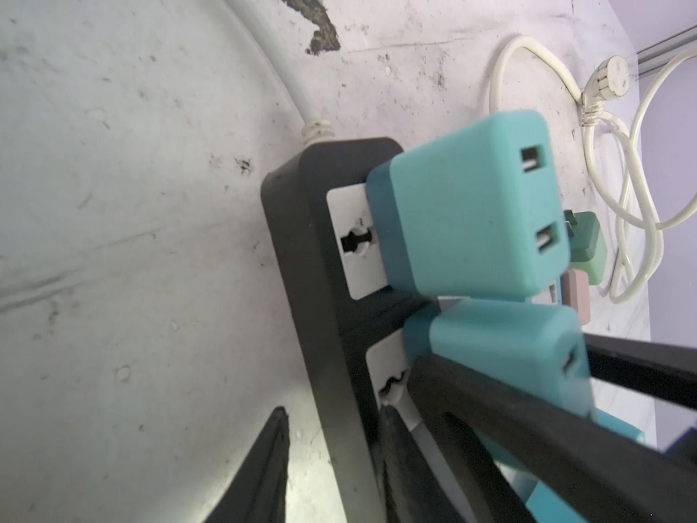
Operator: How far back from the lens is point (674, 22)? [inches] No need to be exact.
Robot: 19 inches.
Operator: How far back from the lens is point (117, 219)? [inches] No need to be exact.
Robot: 3 inches.
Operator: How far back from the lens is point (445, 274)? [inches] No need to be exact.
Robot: 3 inches.
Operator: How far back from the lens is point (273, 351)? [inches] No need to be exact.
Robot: 4 inches.
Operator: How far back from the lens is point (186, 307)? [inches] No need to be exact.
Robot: 4 inches.
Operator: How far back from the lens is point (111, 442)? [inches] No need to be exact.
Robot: 3 inches.
